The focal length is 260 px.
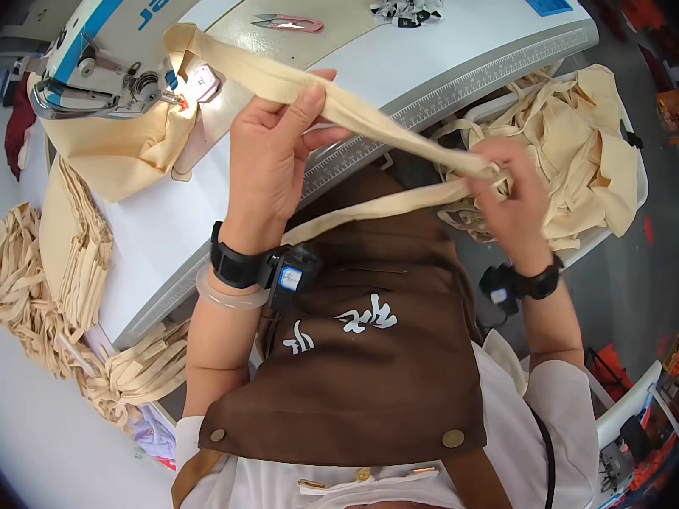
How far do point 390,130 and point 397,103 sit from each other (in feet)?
0.355

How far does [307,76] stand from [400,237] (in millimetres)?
306

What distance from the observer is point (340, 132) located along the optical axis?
18.2cm

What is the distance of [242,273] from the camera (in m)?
0.203

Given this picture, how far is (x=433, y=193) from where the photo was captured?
0.759 ft

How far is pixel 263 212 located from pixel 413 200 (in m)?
0.144

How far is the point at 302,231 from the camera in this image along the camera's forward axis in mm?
331

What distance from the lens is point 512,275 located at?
0.232 meters

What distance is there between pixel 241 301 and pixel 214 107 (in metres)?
0.252

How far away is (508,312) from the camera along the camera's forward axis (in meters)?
0.254

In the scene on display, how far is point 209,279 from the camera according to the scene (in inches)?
8.76

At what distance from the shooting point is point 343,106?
6.16 inches

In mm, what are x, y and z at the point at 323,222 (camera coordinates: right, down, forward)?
(-20, -39, 317)

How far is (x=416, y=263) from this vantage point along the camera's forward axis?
0.387 meters

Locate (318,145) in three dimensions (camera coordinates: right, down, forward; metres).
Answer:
(-0.017, -0.089, 0.199)

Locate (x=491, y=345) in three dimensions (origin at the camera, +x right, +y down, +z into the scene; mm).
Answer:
(373, 225, 536)
